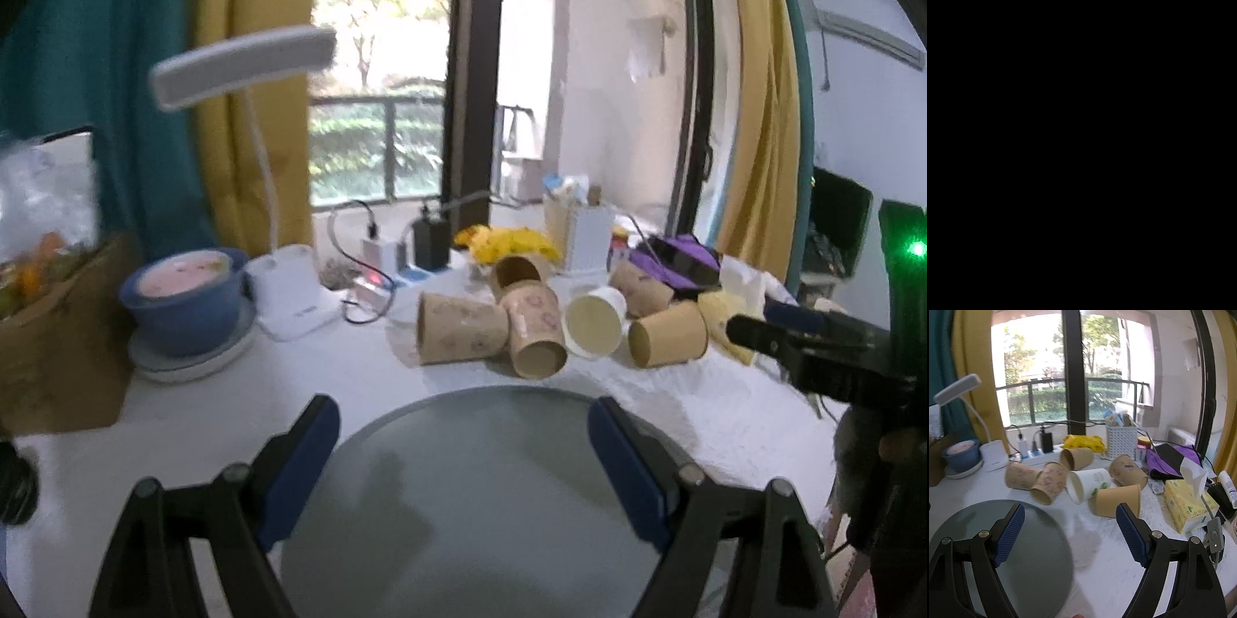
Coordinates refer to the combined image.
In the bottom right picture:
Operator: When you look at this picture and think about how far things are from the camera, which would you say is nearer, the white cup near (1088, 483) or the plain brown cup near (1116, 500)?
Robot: The plain brown cup.
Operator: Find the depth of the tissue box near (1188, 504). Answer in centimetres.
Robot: 21.0 cm.
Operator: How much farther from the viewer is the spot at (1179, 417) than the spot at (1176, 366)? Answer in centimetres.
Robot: 43.6 cm.
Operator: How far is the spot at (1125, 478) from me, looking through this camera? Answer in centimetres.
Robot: 31.8 cm.
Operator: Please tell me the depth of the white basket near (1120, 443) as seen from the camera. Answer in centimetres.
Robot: 44.7 cm.
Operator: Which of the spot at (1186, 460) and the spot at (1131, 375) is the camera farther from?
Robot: The spot at (1131, 375).
